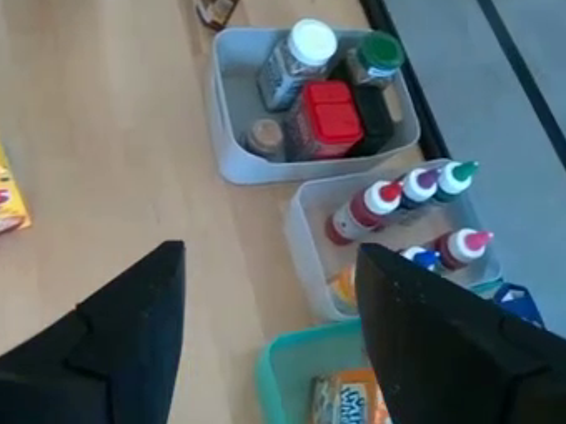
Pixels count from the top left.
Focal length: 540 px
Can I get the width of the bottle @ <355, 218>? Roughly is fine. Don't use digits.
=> four centimetres
